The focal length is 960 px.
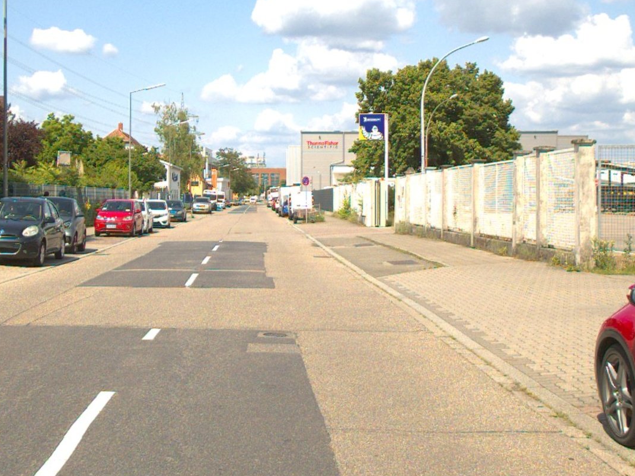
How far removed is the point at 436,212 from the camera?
111ft

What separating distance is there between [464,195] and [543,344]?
19.4 meters

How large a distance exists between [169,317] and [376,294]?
14.6 feet

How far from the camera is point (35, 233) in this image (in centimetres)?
2196

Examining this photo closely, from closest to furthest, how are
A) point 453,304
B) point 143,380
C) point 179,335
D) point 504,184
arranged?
point 143,380 < point 179,335 < point 453,304 < point 504,184

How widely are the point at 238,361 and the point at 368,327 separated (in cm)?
295

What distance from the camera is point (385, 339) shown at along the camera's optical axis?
35.0 ft

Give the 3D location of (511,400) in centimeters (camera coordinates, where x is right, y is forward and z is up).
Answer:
(149, 758, -119)

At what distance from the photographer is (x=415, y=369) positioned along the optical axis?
879cm

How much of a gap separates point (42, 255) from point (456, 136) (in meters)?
60.9

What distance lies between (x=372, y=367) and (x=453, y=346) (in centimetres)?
154

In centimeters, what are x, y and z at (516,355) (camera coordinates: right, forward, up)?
(194, 961, -109)

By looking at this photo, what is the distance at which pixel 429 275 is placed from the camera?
1869 centimetres

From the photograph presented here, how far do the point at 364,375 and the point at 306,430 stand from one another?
2084 mm

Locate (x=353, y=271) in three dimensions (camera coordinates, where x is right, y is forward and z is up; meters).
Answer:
(0.77, 21.00, -0.69)

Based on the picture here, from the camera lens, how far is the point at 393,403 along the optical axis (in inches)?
290

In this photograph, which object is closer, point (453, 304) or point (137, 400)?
point (137, 400)

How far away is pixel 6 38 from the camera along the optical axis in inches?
1285

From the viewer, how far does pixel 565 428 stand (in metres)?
6.70

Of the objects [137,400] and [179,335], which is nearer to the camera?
[137,400]

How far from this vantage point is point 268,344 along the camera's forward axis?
10.0 m

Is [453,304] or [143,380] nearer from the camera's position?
[143,380]

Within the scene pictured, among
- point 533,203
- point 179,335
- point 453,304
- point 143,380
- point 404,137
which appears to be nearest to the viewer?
point 143,380
